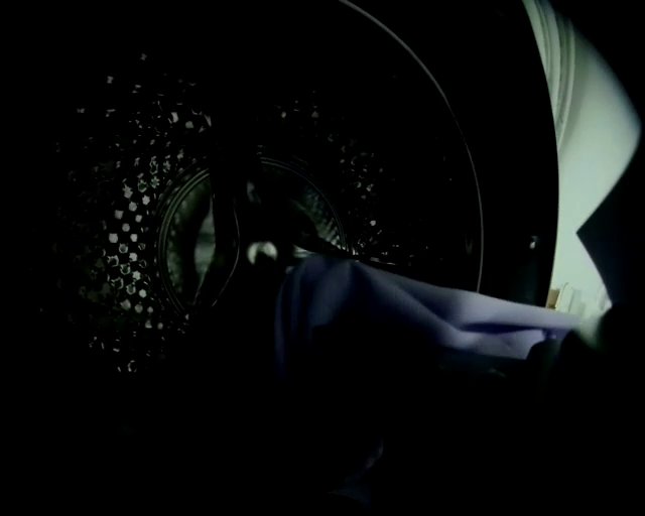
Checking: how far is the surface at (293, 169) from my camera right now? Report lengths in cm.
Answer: 36.9
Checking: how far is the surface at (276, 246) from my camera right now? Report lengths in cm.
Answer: 39.8
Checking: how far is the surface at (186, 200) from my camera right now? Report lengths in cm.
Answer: 25.2
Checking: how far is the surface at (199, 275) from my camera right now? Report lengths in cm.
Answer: 28.2
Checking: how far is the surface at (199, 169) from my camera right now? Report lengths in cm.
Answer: 24.4
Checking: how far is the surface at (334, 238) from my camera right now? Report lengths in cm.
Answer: 48.4
